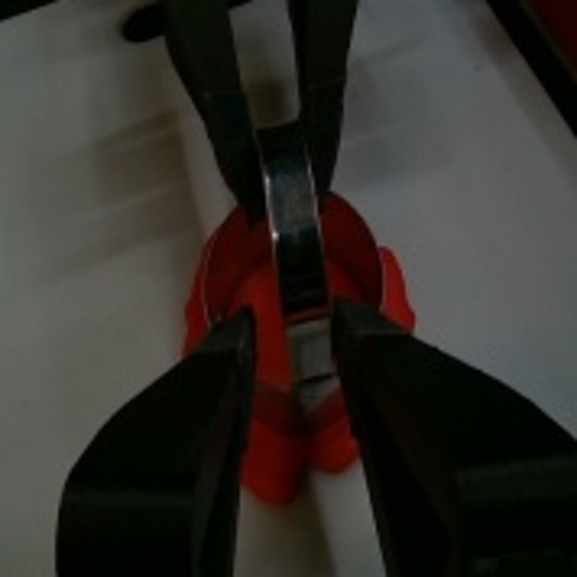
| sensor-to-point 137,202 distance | 21.6 cm |
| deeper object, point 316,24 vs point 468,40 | point 468,40 |
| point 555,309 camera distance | 19.7 cm |
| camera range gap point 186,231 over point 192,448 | 13.2 cm |
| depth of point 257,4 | 26.0 cm |
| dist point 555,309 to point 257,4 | 17.8 cm |
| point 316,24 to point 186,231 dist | 9.1 cm |
